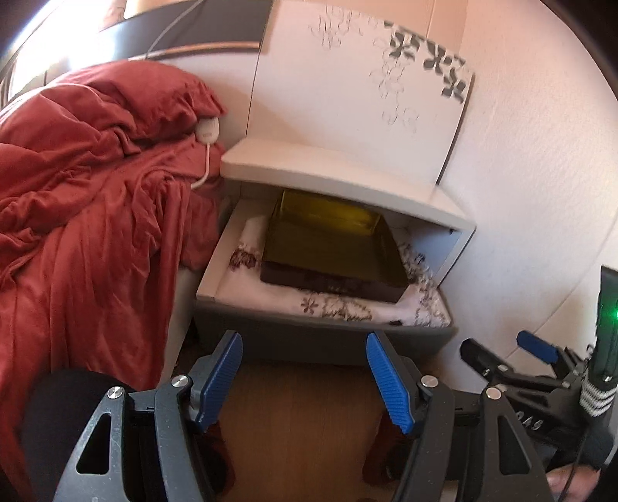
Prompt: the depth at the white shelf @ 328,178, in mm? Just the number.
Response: 394

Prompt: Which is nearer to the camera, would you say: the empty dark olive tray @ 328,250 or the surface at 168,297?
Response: surface at 168,297

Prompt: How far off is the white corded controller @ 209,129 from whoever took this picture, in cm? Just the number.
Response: 44.1

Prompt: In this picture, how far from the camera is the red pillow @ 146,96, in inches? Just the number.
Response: 10.7

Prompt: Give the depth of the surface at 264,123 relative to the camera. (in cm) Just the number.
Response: 52.8

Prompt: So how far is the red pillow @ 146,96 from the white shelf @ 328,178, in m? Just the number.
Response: 0.379

